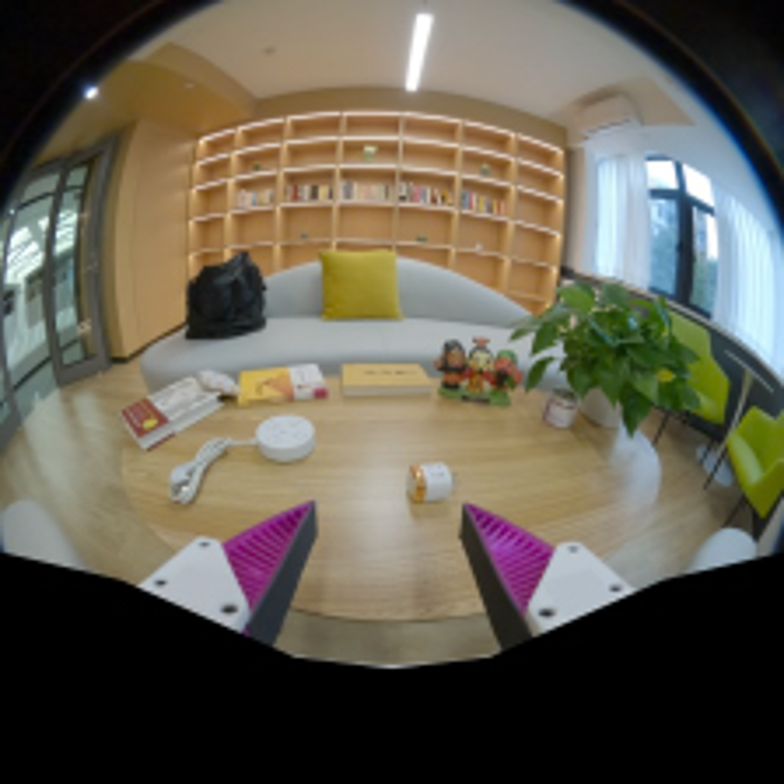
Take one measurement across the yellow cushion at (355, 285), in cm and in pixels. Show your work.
True size ≈ 36.6 cm
Edge pixels: (323, 285), (397, 285)
Size in the image = 397 - 323 = 74 px
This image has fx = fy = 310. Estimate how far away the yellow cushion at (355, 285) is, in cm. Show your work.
Distance from the camera = focal length × true size / size in the image = 310 × 36.6 / 74 = 153.3 cm
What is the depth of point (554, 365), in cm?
106.5
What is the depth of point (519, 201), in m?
2.55
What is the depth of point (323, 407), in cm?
62.0
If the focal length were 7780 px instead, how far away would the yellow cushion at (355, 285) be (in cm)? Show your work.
Distance from the camera = focal length × true size / size in the image = 7780 × 36.6 / 74 = 3847.9 cm
